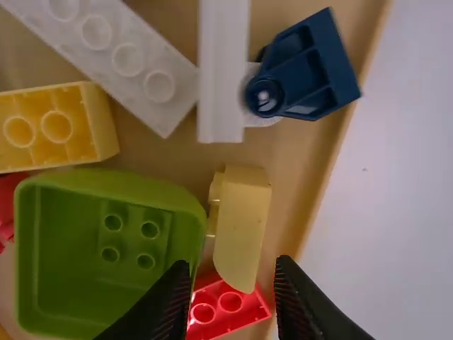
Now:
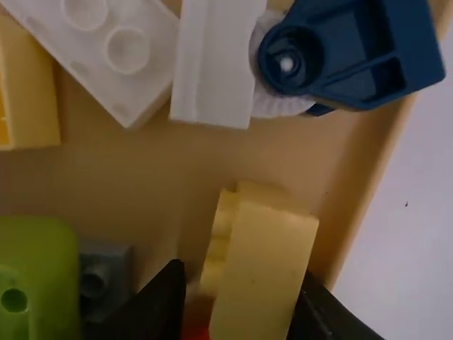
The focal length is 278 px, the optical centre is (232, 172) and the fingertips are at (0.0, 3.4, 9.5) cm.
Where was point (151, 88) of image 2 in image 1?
[179, 111]
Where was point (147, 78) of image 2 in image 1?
[175, 104]
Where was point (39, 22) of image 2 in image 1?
[102, 74]
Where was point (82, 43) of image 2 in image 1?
[129, 85]
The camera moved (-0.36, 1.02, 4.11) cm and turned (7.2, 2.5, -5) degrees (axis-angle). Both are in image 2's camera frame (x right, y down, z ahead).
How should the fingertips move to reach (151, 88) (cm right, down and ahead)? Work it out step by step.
In image 1: (179, 111)
Lens distortion: small
With the camera's turn undone = (179, 111) rotated by (-7.2, -2.5, 5) degrees = (171, 142)
Shift in y = 142 − 88 = 54 px
Pixels from centre = 142 − 172 = -30 px
Depth = (focal length × move down − pixels from centre × move ahead) ÷ shift = (278 × 1.02 − (-30) × 4.11) ÷ 54 = (283.56 − (-123.3)) ÷ 54 = 406.86 ÷ 54 = 7.5 cm
Right of the camera = (x − centre x) × depth ÷ focal length = (151 − 232) × 7.5 ÷ 278 = -2.2 cm
Down from the camera = (y − centre y) × depth ÷ focal length = (88 − 172) × 7.5 ÷ 278 = -2.3 cm
Offset = (right, down, depth) − fingertips = (-2.2, -2.3, 7.5) − (0.0, 3.4, 9.5) = (-2.2, -5.7, -2.0) cm
Between the fingers? no
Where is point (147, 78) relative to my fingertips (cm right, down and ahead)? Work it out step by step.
In image 1: (175, 104)
Lens distortion: small
With the camera's turn undone = (175, 104) rotated by (-7.2, -2.5, 5) degrees = (168, 134)
Shift in y = 134 − 78 = 56 px
Pixels from centre = 134 − 172 = -38 px
Depth = (focal length × move down − pixels from centre × move ahead) ÷ shift = (278 × 1.02 − (-38) × 4.11) ÷ 56 = (283.56 − (-156.18)) ÷ 56 = 439.74 ÷ 56 = 7.9 cm
Right of the camera = (x − centre x) × depth ÷ focal length = (147 − 232) × 7.9 ÷ 278 = -2.4 cm
Down from the camera = (y − centre y) × depth ÷ focal length = (78 − 172) × 7.9 ÷ 278 = -2.7 cm
Offset = (right, down, depth) − fingertips = (-2.4, -2.7, 7.9) − (0.0, 3.4, 9.5) = (-2.4, -6.1, -1.6) cm
Between the fingers? no
